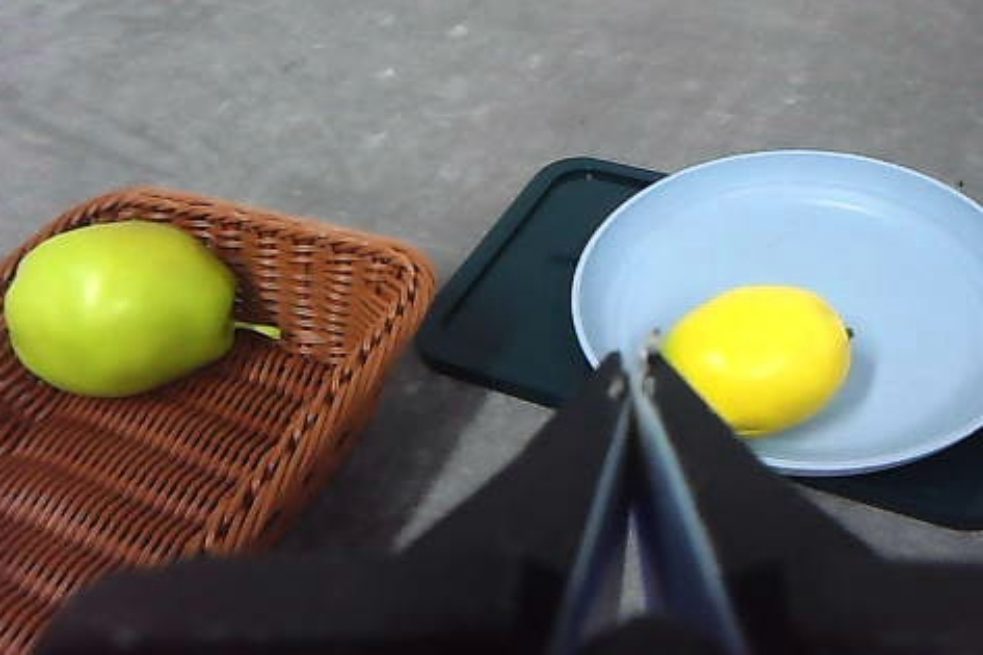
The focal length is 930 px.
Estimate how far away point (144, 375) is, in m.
0.381
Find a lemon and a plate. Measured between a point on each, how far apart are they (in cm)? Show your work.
Lemon: pixel (759, 356), depth ≈ 34.0 cm
Plate: pixel (930, 260), depth ≈ 43.1 cm
Offset across the image ≈ 9.5 cm
Depth offset = 43.1 − 34.0 = 9.1 cm
Straight-line distance = √(offset across the image² + depth offset²) = √(9.5² + 9.1²) = 13.2 cm
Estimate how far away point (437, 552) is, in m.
0.078
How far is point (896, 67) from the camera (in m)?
0.595
